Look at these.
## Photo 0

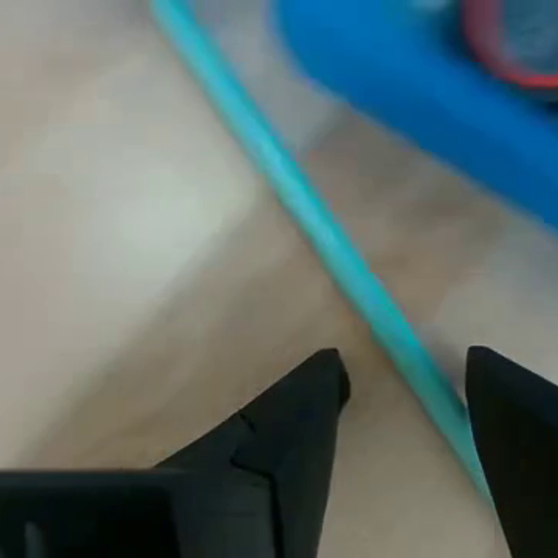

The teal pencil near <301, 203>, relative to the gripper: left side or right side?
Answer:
left
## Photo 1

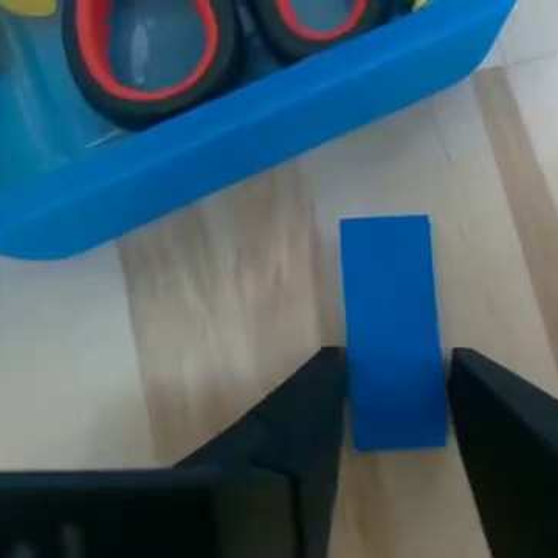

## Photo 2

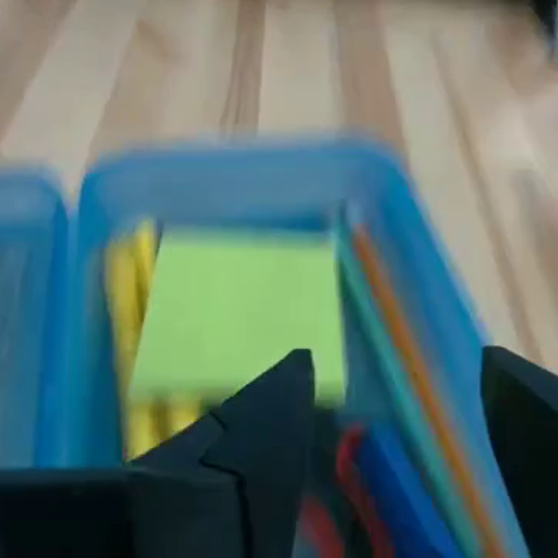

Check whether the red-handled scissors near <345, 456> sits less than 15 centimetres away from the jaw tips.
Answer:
yes
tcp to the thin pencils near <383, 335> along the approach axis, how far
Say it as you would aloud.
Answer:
ten centimetres
